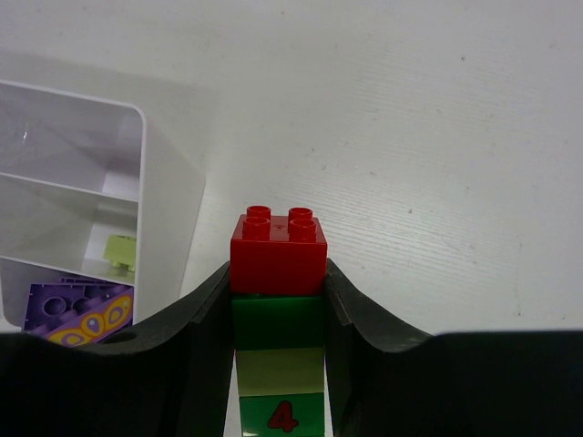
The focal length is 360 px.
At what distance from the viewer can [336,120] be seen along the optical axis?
327 mm

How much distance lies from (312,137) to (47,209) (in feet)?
0.716

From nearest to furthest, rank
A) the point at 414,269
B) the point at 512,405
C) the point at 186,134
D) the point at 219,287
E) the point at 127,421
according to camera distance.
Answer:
the point at 512,405, the point at 127,421, the point at 219,287, the point at 414,269, the point at 186,134

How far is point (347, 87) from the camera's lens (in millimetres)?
331

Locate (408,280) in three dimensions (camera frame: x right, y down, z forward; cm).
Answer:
(9.9, 5.1, 30.8)

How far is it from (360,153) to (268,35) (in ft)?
0.470

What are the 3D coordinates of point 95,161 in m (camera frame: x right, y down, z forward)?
(-0.170, -0.051, 0.306)

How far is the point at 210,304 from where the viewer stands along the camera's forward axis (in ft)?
0.316

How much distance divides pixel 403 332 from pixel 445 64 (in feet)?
1.083

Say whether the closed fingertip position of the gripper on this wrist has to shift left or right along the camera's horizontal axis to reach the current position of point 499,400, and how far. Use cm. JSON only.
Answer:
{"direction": "right", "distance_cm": 2.3}

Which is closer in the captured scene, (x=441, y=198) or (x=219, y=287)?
(x=219, y=287)

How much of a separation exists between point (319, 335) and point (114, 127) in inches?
7.29

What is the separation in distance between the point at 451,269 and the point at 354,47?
22.1 cm

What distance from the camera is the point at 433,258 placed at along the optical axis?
1.016ft

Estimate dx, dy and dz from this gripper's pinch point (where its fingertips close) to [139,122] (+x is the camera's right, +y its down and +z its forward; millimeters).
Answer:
(-84, -77, 59)

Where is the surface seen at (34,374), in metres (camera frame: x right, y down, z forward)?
(-0.026, 0.015, 0.036)

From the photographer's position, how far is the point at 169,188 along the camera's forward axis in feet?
0.797

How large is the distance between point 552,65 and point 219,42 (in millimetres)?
312

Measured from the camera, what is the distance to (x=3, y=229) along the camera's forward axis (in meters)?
0.227

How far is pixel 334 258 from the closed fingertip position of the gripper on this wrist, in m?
0.168

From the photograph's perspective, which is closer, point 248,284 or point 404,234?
point 248,284

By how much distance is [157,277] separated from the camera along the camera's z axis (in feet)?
0.808

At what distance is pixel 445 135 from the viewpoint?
0.323m

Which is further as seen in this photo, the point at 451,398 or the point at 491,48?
the point at 491,48

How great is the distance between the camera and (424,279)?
30.8 cm

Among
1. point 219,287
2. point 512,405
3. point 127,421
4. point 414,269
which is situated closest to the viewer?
point 512,405

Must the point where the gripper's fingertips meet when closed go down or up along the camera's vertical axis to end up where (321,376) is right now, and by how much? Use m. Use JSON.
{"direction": "down", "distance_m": 0.038}
